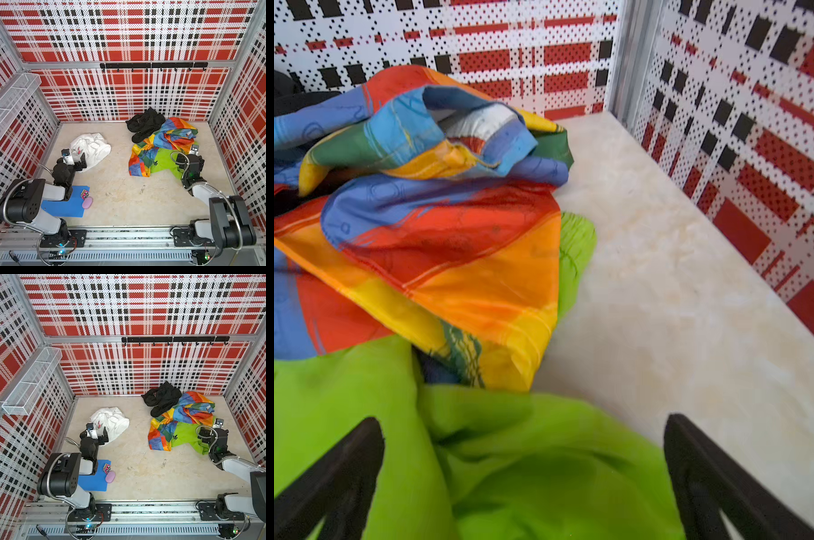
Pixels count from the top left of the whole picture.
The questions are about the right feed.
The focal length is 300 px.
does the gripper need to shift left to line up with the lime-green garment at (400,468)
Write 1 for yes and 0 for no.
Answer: 1
